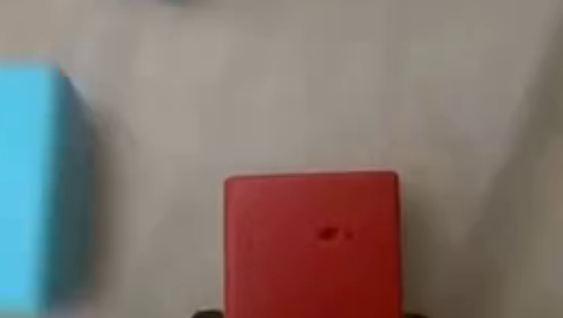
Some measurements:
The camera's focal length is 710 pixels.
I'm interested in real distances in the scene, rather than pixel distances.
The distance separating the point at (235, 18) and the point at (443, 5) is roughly 3.2cm.
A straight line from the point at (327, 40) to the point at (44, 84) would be 4.3cm long.
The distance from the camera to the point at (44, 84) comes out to 10.0cm.
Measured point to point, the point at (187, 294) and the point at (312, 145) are 3.0cm apart.
